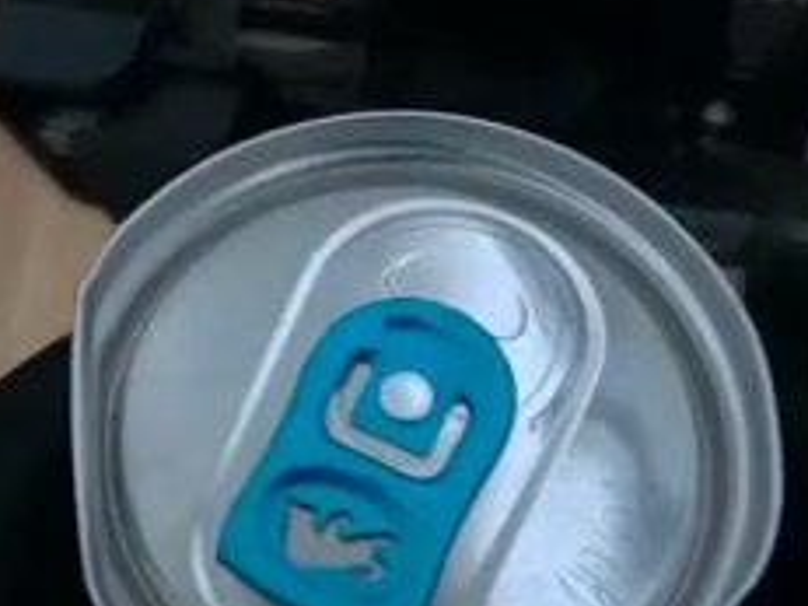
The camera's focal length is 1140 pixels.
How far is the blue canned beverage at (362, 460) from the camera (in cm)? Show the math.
Real span ~ 5.0 cm
Opposite edges: (75, 460), (778, 460)
Span in the image = 778 - 75 = 703 px
Depth = focal length * real span / span in the image = 1140 * 5.0 / 703 = 8.1 cm
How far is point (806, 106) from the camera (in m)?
0.608
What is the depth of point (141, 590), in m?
0.079
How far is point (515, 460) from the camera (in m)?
0.082
